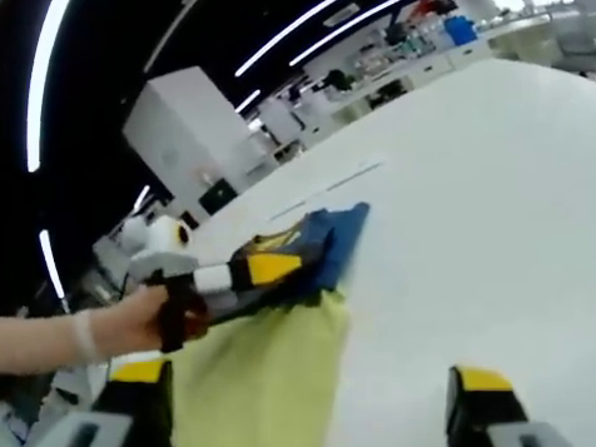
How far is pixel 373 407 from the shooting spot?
0.12 meters

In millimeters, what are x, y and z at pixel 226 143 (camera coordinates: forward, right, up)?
(2871, -832, 933)

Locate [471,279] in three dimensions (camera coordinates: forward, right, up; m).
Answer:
(0.142, 0.113, -0.035)

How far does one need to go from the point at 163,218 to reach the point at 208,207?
2615 millimetres

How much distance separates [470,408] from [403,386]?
0.07m

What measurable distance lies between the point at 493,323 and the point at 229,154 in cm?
301.0

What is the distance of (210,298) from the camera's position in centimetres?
23.4

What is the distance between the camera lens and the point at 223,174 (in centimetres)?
274.5

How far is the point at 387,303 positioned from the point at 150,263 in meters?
0.23

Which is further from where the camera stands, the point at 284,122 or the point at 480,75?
the point at 284,122

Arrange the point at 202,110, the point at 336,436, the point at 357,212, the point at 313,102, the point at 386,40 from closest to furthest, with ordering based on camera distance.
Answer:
the point at 336,436, the point at 357,212, the point at 313,102, the point at 202,110, the point at 386,40

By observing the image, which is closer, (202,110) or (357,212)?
(357,212)

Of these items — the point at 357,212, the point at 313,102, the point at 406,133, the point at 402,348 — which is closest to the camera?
the point at 402,348

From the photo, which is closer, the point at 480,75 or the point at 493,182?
the point at 493,182

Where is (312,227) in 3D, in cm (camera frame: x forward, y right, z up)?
(37.8, 2.1, -0.5)

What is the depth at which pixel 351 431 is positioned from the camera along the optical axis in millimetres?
111

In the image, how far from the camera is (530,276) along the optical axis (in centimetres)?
10.9

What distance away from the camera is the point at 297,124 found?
2392 millimetres

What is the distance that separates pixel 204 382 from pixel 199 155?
2857 mm

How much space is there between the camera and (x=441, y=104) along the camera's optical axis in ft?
1.62

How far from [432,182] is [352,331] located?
0.20m

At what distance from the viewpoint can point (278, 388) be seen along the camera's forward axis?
16.9 centimetres

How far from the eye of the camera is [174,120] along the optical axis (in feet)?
8.47
